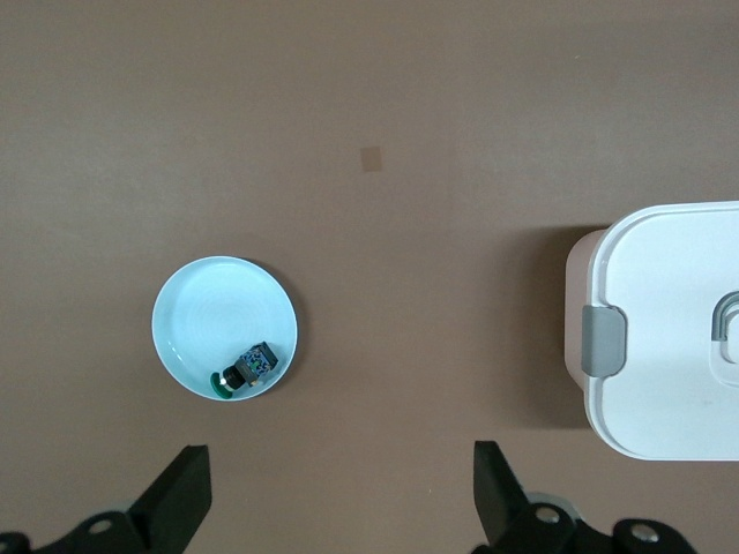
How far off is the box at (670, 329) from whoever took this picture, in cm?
about 39.3 cm

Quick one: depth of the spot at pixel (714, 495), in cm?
about 56.9 cm

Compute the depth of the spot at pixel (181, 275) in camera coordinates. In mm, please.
about 556 mm

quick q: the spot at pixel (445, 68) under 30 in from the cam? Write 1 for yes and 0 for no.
1

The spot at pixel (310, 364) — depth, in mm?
about 577 mm

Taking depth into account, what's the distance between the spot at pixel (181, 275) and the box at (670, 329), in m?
about 0.530 m

